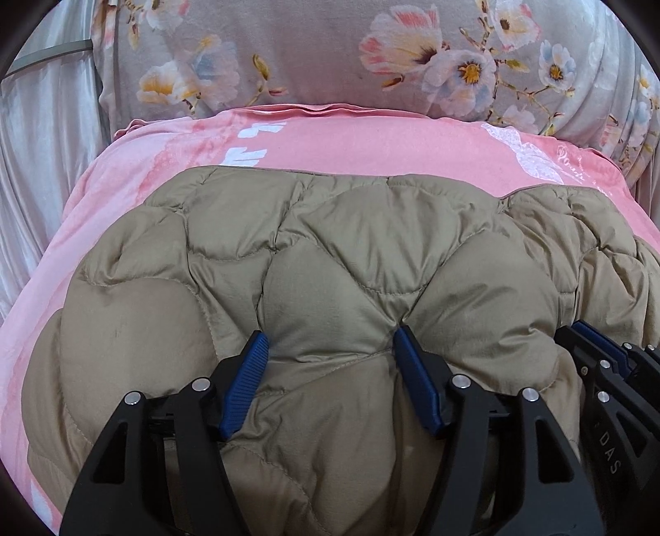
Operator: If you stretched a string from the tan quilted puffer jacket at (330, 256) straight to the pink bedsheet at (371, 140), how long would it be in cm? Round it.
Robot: 36 cm.
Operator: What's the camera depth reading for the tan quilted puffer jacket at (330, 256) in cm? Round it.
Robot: 13 cm.
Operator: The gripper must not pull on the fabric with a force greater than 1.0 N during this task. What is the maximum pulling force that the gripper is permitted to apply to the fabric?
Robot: The maximum permitted pulling force is 1.0 N.
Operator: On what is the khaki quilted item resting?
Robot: The khaki quilted item is resting on a pink cloth.
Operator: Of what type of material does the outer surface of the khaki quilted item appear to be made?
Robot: Smooth synthetic fabric
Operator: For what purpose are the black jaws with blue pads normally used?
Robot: Gripping and holding objects
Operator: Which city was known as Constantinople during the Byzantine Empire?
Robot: The city now called Istanbul was known as Constantinople.
